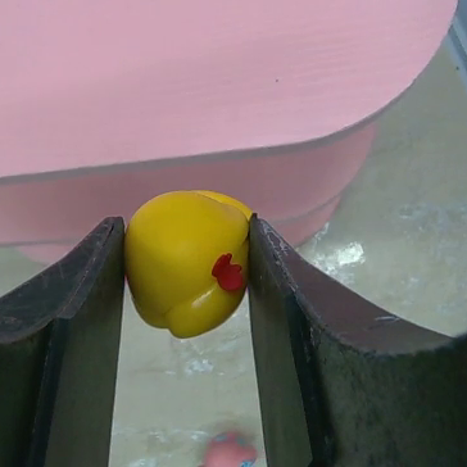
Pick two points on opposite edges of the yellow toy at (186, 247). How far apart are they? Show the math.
True size ≈ 3.8 cm
Endpoints: (181, 338), (190, 192)
Size in the image = √((190 − 181)² + (338 − 192)²) = 146 px
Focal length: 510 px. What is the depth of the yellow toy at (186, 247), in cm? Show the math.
Distance = focal length × true size / size in the image = 510 × 3.8 / 146 = 13.3 cm
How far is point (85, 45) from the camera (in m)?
0.237
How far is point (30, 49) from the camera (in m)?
0.241
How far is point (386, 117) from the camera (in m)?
0.581
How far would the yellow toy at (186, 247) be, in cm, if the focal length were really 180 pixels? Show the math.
Distance = focal length × true size / size in the image = 180 × 3.8 / 146 = 4.7 cm
